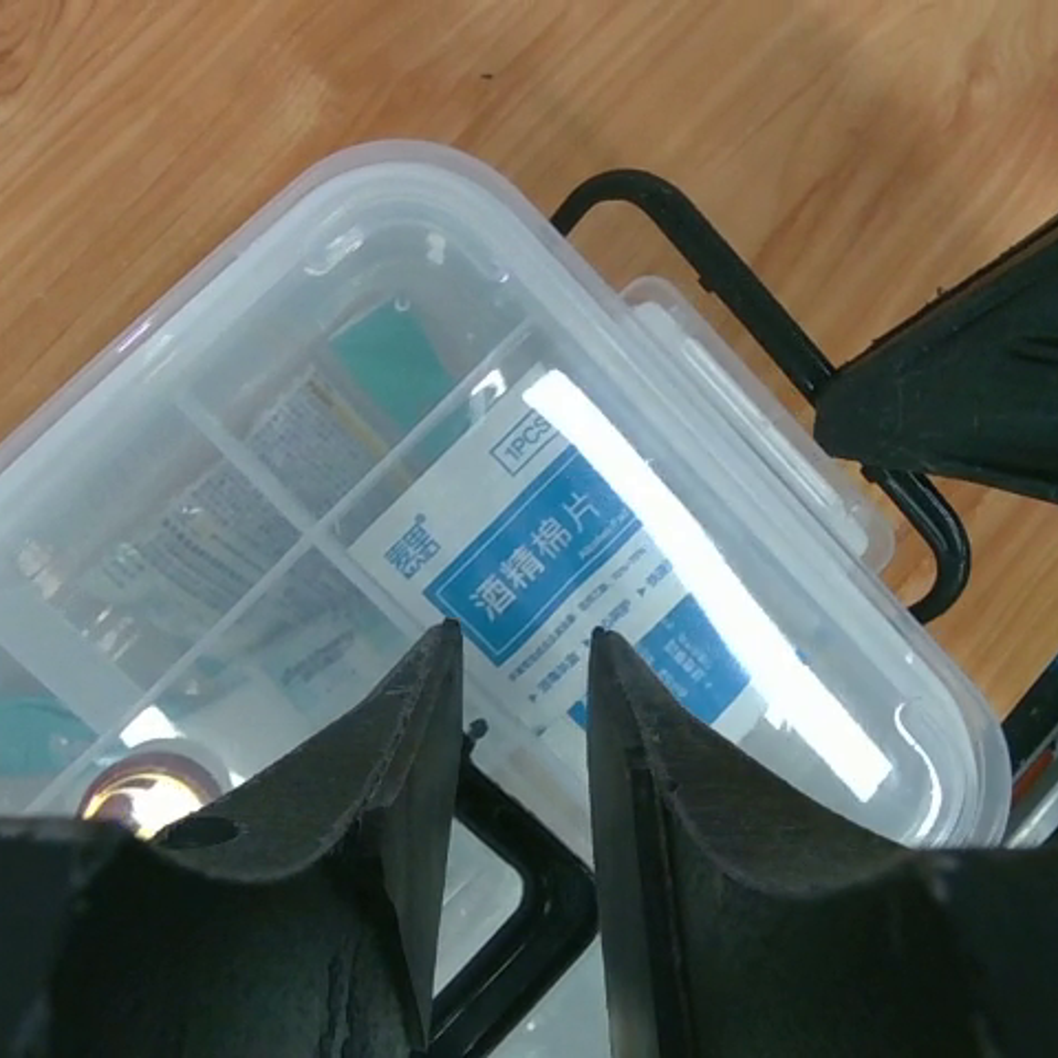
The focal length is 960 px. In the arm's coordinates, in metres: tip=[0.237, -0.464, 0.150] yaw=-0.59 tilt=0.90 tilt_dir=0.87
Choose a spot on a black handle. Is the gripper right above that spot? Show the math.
Black handle: at (538, 891)
Where the gripper would land: (504, 636)
Error right in the picture ≈ 0.005 m
Error up in the picture ≈ -0.041 m
Picture right, in the arm's axes = (cos(yaw), sin(yaw)) = (cos(-0.59), sin(-0.59)) = (0.831, -0.556)
Picture up, in the arm's axes = (-sin(yaw), cos(yaw)) = (0.556, 0.831)
Move = error right × picture right + error up × picture up = 0.005 × (0.831, -0.556) + (-0.041) × (0.556, 0.831) = (-0.019, -0.037) m
Goal = tip + move = (0.237, -0.464) + (-0.019, -0.037) = (0.218, -0.501) m
Length of the move = √((-0.019)² + (-0.037)²) = 0.042 m
Lined up (within 0.02 m)? 0.042 ≥ 0.02, so no
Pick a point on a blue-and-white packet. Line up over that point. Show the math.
Blue-and-white packet: at (549, 552)
Where the gripper would land: (504, 636)
Error right in the picture ≈ 0.007 m
Error up in the picture ≈ 0.016 m
Picture right, in the arm's axes = (cos(yaw), sin(yaw)) = (cos(-0.59), sin(-0.59)) = (0.831, -0.556)
Picture up, in the arm's axes = (-sin(yaw), cos(yaw)) = (0.556, 0.831)
Move = error right × picture right + error up × picture up = 0.007 × (0.831, -0.556) + 0.016 × (0.556, 0.831) = (0.015, 0.009) m
Goal = tip + move = (0.237, -0.464) + (0.015, 0.009) = (0.252, -0.455) m
Length of the move = √(0.015² + 0.009²) = 0.017 m
Already lined up (within 0.02 m)? 0.017 < 0.02, so yes
